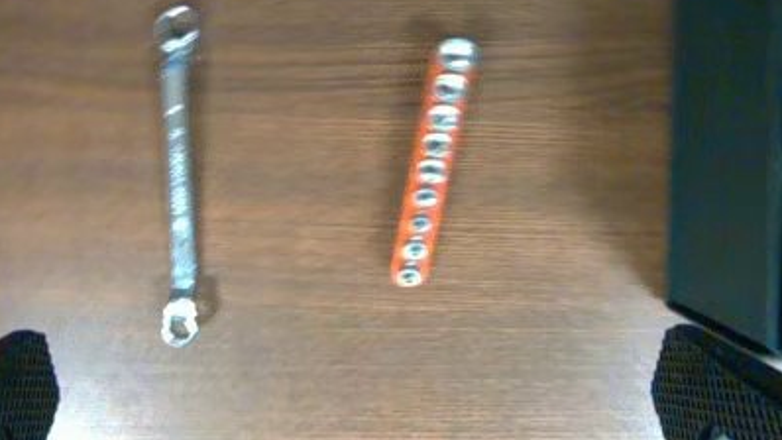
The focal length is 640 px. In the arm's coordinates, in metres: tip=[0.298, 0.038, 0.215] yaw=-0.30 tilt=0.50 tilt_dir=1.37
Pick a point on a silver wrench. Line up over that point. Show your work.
Silver wrench: at (175, 28)
Spot straight below the gripper: (381, 223)
Offset right in the picture ≈ -0.105 m
Offset up in the picture ≈ 0.097 m
Picture right, in the arm's axes = (cos(yaw), sin(yaw)) = (cos(-0.30), sin(-0.30)) = (0.955, -0.296)
Picture up, in the arm's axes = (-sin(yaw), cos(yaw)) = (0.296, 0.955)
Move = offset right × picture right + offset up × picture up = -0.105 × (0.955, -0.296) + 0.097 × (0.296, 0.955) = (-0.072, 0.124) m
Target = tip + move = (0.298, 0.038) + (-0.072, 0.124) = (0.226, 0.162) m
Length of the move = √((-0.072)² + 0.124²) = 0.143 m
Lined up before moving (within 0.02 m)? 0.143 ≥ 0.02, so no
